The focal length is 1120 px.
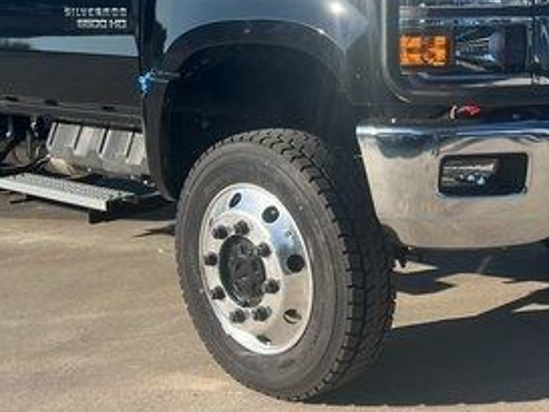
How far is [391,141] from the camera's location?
330 centimetres

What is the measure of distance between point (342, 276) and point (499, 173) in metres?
0.57

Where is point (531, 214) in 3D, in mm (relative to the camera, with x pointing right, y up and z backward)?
(745, -21, -3276)

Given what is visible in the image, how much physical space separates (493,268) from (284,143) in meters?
2.26

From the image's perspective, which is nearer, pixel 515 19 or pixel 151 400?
pixel 515 19

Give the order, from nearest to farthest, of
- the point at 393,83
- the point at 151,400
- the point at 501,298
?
the point at 393,83 → the point at 151,400 → the point at 501,298

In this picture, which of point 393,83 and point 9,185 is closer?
point 393,83

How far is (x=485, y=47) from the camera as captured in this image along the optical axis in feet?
10.8

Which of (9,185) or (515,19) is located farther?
(9,185)

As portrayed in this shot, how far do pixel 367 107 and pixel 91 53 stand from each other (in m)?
1.75

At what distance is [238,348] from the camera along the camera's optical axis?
3881 millimetres

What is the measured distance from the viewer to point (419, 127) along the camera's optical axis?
3298mm

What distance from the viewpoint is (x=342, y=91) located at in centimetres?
352

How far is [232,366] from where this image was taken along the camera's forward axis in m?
3.91

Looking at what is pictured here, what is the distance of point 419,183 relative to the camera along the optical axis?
10.8 ft

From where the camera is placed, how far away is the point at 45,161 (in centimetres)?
592

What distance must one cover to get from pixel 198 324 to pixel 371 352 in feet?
2.33

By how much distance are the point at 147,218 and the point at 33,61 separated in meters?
2.07

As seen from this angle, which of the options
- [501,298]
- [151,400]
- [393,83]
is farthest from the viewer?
[501,298]

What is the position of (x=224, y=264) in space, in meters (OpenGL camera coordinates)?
(-0.17, -0.20, -3.88)

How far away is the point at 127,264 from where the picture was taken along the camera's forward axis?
19.0 feet

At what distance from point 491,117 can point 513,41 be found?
23 cm

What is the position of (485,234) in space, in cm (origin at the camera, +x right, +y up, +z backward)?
(62, -8, -333)
